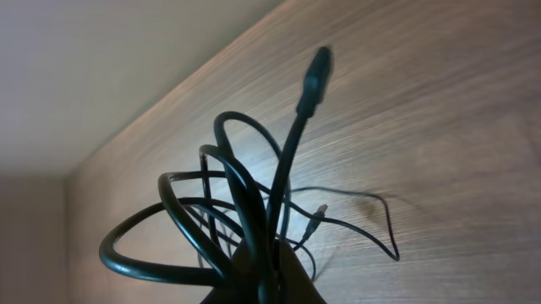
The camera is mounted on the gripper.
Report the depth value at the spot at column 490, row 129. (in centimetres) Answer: 26.9 centimetres
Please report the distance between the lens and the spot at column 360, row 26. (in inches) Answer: 14.0 inches
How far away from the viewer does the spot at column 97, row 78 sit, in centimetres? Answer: 51.4 centimetres
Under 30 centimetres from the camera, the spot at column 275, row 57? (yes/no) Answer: no
